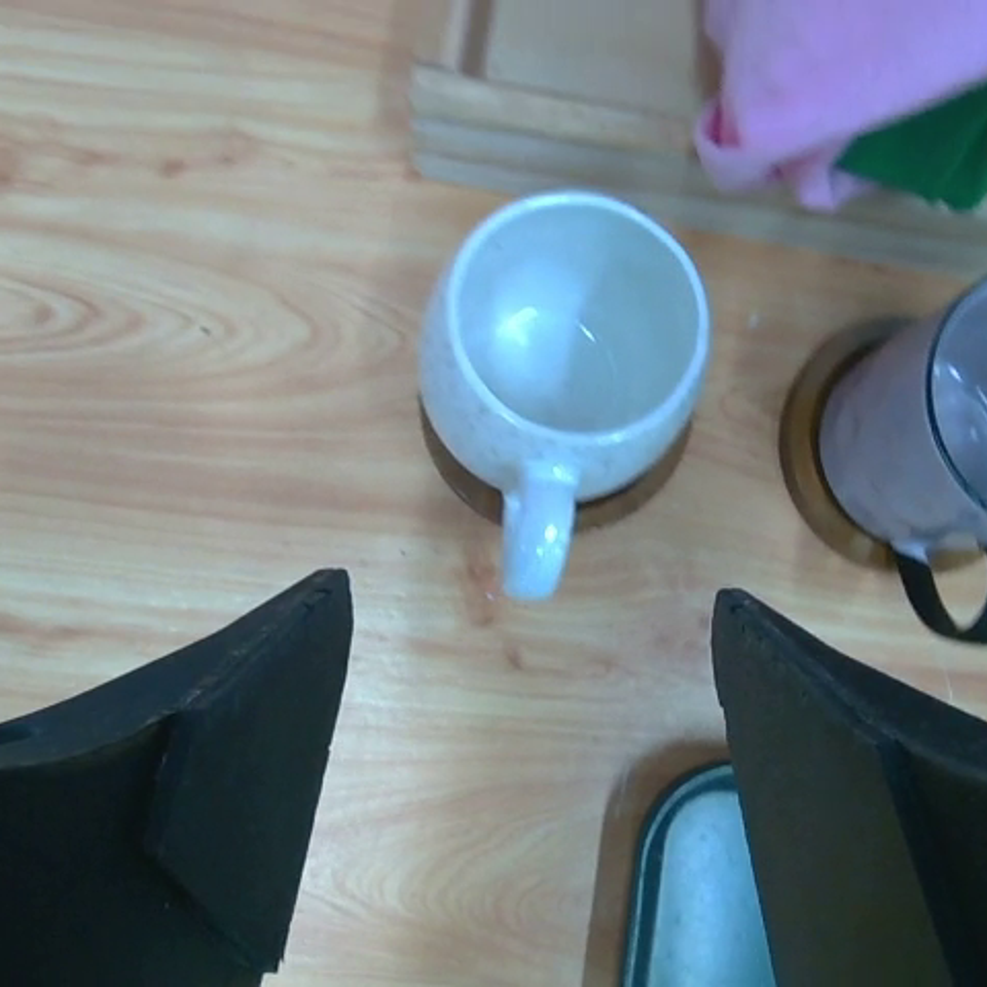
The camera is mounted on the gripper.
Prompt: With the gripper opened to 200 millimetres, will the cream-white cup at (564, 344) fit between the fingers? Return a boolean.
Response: true

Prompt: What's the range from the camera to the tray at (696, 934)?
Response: 309 millimetres

